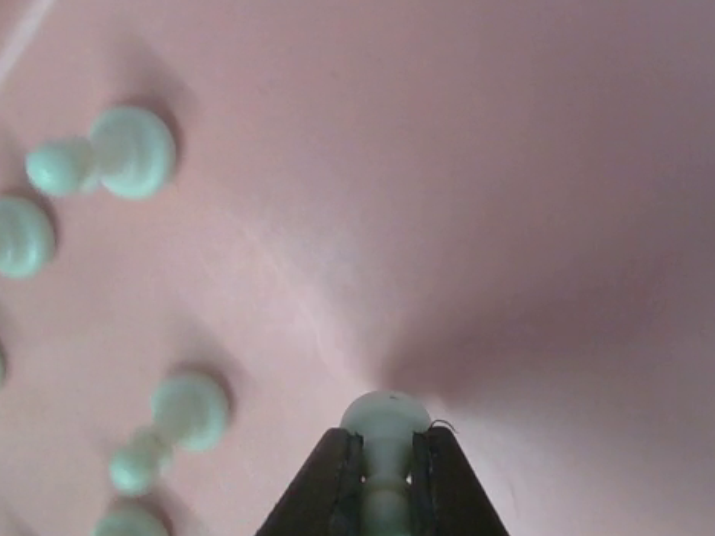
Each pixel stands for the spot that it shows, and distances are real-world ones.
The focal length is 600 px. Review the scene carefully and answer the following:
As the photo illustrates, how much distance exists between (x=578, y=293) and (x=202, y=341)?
0.228ft

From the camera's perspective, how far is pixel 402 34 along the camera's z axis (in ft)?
0.29

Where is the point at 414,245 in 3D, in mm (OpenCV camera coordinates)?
(10, -4, 99)

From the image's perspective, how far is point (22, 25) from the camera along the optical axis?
0.10 meters

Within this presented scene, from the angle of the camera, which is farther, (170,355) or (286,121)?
(170,355)

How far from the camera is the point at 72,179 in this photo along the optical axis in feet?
0.29

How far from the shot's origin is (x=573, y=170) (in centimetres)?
8.9

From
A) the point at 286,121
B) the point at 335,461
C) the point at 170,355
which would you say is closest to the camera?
the point at 335,461

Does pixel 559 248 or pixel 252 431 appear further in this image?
pixel 252 431

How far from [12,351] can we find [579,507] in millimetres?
119

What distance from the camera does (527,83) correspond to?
0.285 feet

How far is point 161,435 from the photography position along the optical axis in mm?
106

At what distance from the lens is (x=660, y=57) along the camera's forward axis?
0.08 meters

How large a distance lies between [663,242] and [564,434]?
0.121 feet

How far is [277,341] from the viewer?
0.368 feet

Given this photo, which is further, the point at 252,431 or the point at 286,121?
the point at 252,431

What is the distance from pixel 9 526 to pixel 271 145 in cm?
11.9

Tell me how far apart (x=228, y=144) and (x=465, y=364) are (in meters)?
0.06

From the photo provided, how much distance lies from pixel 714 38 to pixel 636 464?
6.8 cm

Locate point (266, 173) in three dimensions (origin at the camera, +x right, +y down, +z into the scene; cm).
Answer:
(-1.5, -1.6, 10.3)

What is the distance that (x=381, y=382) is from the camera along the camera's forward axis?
10.9 cm

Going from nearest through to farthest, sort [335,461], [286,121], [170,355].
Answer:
1. [335,461]
2. [286,121]
3. [170,355]

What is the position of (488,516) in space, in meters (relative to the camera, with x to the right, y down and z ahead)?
(0.014, 0.027, 0.065)
